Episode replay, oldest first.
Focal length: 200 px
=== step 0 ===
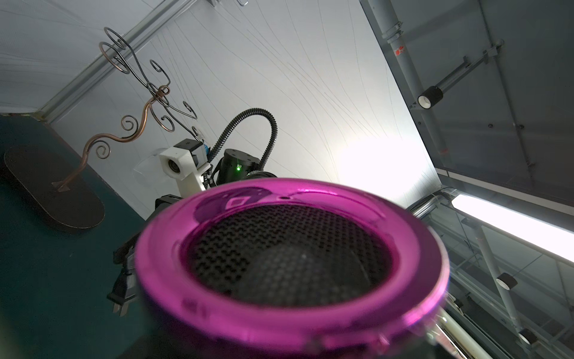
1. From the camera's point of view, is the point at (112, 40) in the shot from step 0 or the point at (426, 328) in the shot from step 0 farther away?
point at (112, 40) in the shot from step 0
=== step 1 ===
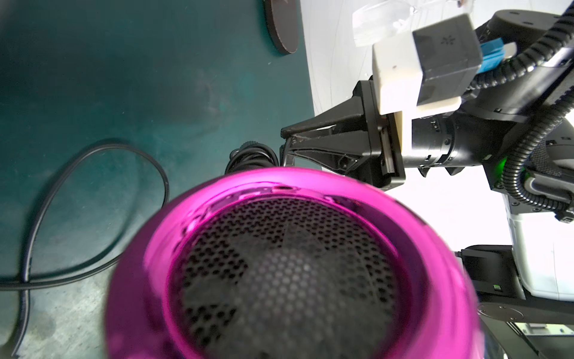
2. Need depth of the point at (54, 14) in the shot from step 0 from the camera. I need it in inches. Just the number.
15.1
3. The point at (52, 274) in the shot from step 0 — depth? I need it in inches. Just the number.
14.4
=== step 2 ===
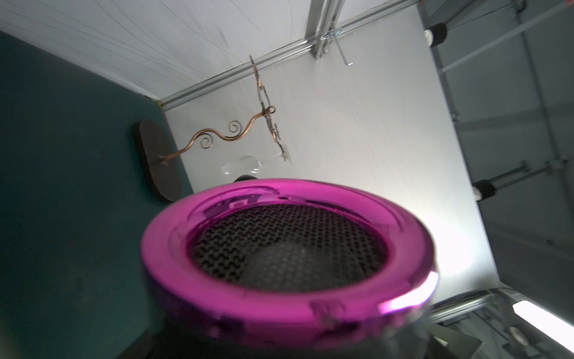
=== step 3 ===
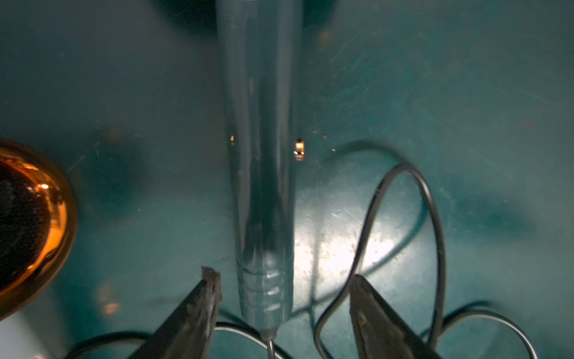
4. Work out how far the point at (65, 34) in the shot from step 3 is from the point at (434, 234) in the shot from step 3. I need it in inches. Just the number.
9.9
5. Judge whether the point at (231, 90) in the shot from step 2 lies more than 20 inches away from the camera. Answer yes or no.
Yes
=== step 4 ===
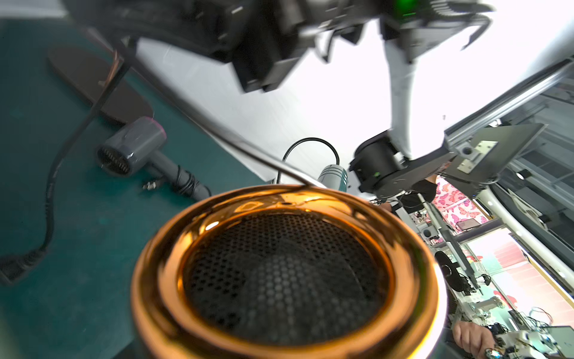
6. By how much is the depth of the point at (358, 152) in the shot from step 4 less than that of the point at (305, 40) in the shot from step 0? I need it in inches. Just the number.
9.5
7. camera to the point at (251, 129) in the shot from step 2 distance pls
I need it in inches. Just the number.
28.8
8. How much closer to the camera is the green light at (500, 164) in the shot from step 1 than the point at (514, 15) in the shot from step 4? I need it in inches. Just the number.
13.0
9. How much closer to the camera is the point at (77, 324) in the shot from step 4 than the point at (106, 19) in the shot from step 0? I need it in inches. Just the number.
8.3
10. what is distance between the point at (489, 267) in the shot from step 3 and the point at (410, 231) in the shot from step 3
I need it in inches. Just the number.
2.9
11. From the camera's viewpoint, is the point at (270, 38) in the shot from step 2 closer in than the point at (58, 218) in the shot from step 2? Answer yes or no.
No
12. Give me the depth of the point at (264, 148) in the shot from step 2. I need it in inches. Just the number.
29.0
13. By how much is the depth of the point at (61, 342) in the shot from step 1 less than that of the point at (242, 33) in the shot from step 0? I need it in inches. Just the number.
17.5
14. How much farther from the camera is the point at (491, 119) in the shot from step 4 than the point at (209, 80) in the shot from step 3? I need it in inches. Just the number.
20.1
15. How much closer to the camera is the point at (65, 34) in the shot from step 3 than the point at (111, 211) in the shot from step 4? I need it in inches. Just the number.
9.7
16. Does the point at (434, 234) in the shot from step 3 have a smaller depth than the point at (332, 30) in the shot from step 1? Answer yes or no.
Yes
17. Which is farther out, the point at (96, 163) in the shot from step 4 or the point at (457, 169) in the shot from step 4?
point at (457, 169) in the shot from step 4
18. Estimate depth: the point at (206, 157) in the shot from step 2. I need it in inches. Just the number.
29.0
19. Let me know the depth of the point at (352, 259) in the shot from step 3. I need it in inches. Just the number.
5.7
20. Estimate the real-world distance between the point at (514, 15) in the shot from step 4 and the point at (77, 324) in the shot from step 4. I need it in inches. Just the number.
41.0
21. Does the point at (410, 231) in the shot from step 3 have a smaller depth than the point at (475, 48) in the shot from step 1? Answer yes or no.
No
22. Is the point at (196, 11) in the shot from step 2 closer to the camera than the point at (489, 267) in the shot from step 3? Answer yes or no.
No
